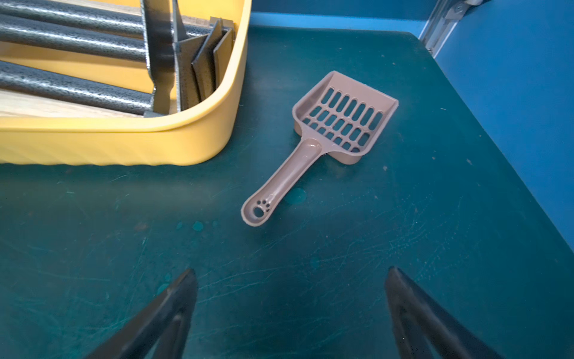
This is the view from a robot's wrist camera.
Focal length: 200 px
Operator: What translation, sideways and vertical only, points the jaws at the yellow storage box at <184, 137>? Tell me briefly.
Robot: I'd say 7.7 cm to the left and 4.4 cm up.
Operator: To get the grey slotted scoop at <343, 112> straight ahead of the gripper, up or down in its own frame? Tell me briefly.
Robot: It's up in the gripper's frame.
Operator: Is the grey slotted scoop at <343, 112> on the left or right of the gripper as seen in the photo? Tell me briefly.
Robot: Going by the photo, right.
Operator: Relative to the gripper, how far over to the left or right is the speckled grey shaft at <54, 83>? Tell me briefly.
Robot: From here, 20.8 cm to the left.
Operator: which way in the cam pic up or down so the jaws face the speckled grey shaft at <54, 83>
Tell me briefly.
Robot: Needs to go up.
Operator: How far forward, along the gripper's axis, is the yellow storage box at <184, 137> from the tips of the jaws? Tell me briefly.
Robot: Roughly 8.2 cm ahead of the tips.
